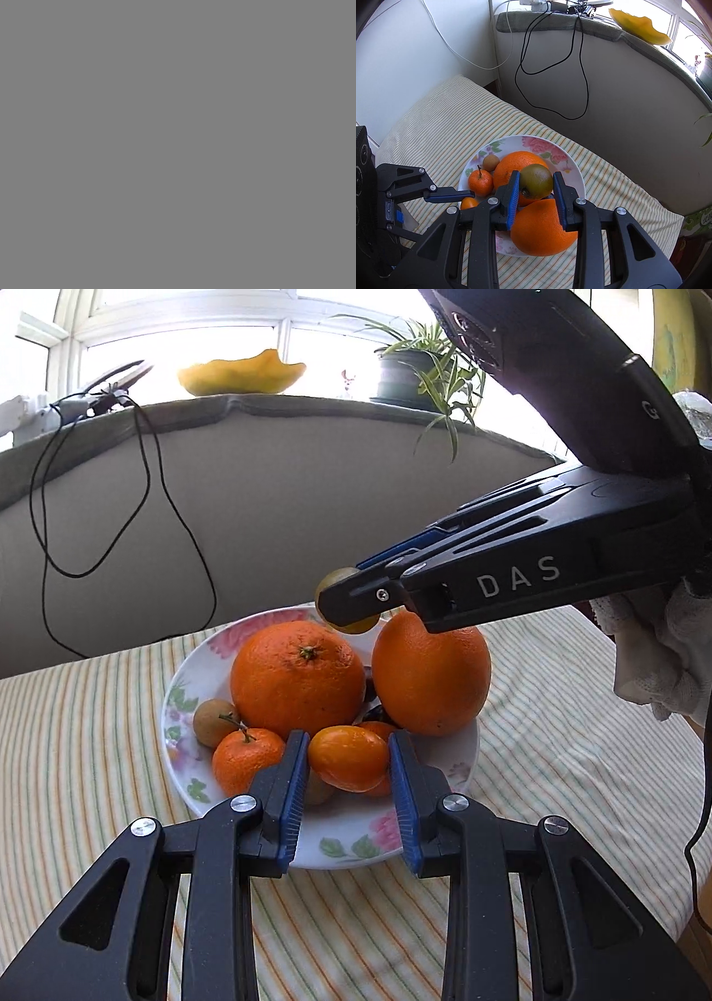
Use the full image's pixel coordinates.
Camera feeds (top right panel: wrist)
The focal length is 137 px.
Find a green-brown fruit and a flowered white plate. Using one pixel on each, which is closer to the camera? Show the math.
Green-brown fruit: pixel (536, 181), depth ~ 11.0 cm
Flowered white plate: pixel (569, 162), depth ~ 19.2 cm
Depths: 11.0 < 19.2
Answer: green-brown fruit
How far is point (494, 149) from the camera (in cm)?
20.9
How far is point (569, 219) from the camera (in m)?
0.068
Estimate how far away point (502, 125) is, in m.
0.270
